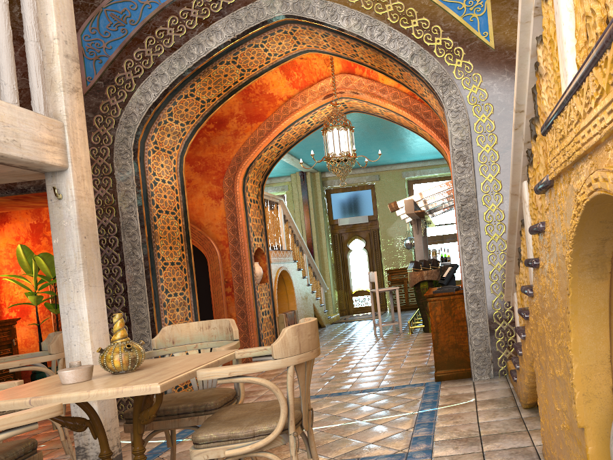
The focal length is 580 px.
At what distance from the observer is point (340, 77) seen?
32.8 feet

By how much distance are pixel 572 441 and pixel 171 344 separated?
3.19 m

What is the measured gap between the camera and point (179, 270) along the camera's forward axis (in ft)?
26.5

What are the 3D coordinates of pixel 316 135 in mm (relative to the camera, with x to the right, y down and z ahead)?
(223, -2069, 13339)

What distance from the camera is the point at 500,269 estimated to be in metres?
6.35

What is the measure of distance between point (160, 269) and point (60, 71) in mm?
2892

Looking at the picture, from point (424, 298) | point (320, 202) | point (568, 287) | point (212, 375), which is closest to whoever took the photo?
point (568, 287)

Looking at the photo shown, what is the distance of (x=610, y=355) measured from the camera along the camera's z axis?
2.14 m

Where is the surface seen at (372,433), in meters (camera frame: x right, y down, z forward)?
(0.57, 1.75, 4.93)

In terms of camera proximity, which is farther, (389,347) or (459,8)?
(389,347)

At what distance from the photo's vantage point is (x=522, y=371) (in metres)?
4.51

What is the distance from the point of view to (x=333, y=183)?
18.1 meters

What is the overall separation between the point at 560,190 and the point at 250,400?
5.74 meters

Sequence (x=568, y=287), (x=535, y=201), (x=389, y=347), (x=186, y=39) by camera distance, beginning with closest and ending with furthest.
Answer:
(x=568, y=287)
(x=535, y=201)
(x=186, y=39)
(x=389, y=347)

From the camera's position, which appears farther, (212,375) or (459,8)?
(459,8)

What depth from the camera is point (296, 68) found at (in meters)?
10.1

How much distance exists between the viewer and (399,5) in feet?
22.3

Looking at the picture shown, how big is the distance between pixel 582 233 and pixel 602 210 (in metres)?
0.16

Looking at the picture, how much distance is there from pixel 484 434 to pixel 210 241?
7084mm

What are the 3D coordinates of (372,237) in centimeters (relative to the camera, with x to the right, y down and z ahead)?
(199, 23, 1789)

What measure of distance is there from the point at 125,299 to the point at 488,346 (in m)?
4.24

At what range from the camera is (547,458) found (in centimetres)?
339
